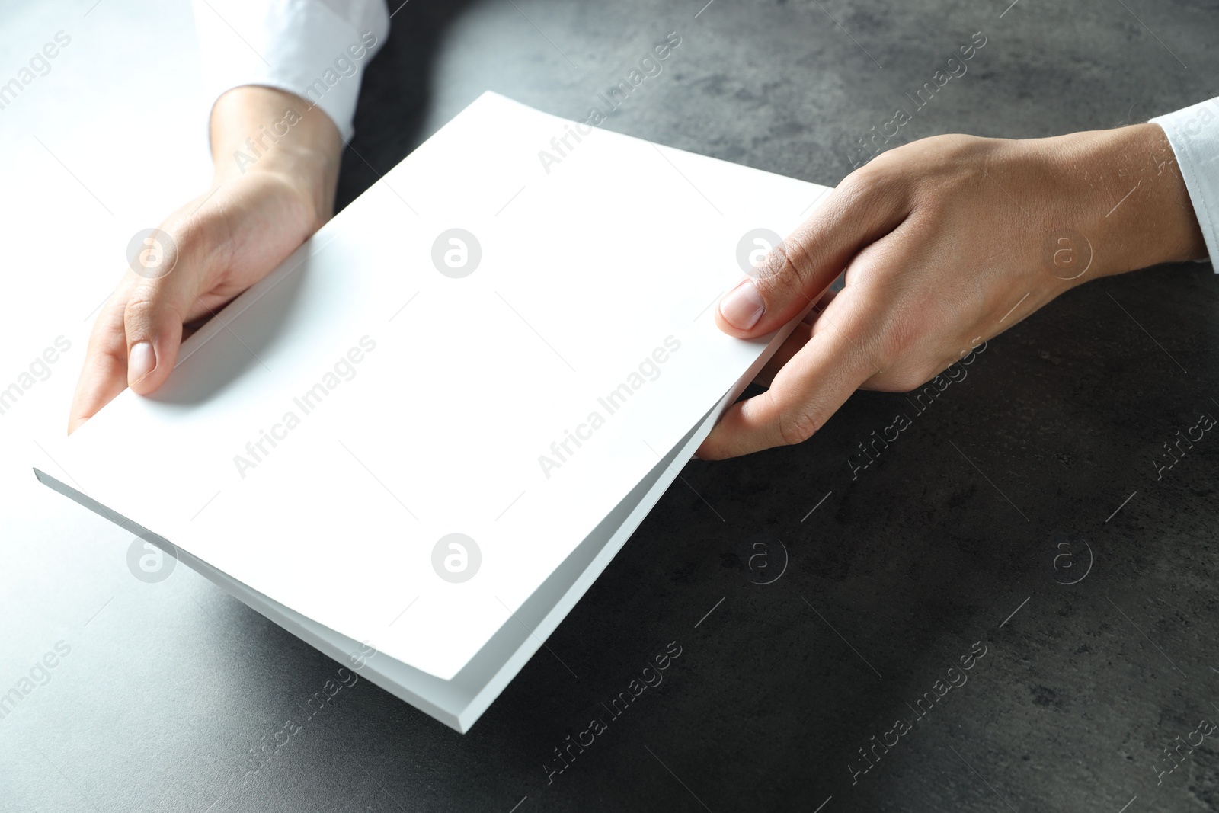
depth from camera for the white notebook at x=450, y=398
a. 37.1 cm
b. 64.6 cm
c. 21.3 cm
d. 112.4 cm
a
